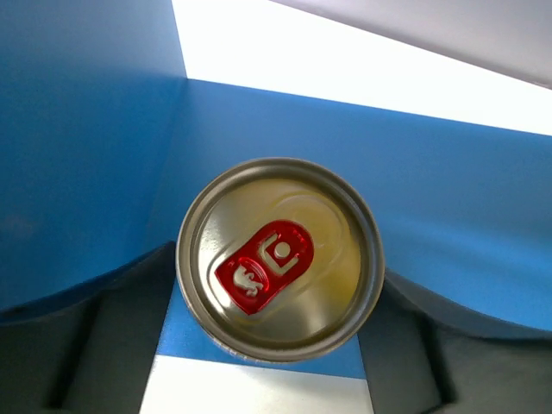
Along the camera's viewing axis, the surface at 254,76 is 283 mm out.
The z-distance from the camera to the surface at 488,53 is 306 mm.
In this image, the depth of the surface at 35,64 is roughly 101 mm.
